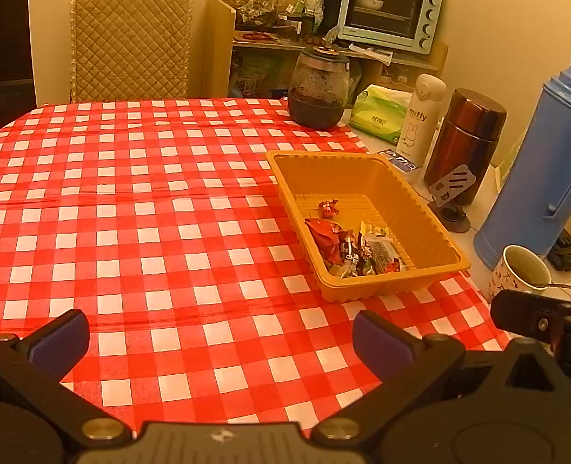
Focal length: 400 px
Question: Out of point 462,366 and point 371,217, which one is the farther away? Reply in plain English.
Answer: Of point 462,366 and point 371,217, the more remote from the camera is point 371,217.

Question: Estimate the real-world distance between point 150,26 and point 462,366. Reply in plain English.
Answer: The estimated distance from point 462,366 to point 150,26 is 143.2 cm.

Question: depth of point 363,41
Reply in plain English.
Answer: Point 363,41 is at a depth of 140.4 cm.

Question: From point 363,41, how far is point 217,174? Reply in plain English.
Answer: Point 363,41 and point 217,174 are 107.2 cm apart.

Question: What's the depth of point 217,174 in this frame? Reply in plain English.
Answer: From the viewpoint of this photo, point 217,174 is 64.4 cm away.

Question: Give the depth of point 2,239 relative to the camera. Reply in plain English.
Answer: Relative to the camera, point 2,239 sits at a depth of 43.5 cm.

